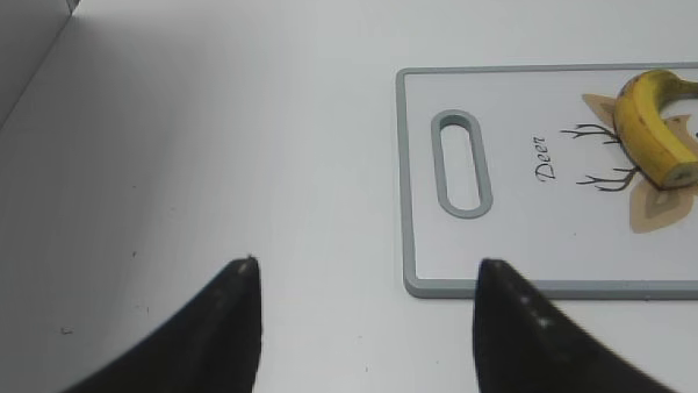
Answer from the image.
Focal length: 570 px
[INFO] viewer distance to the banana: 40.7 centimeters
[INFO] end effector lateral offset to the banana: right 21.9 centimeters
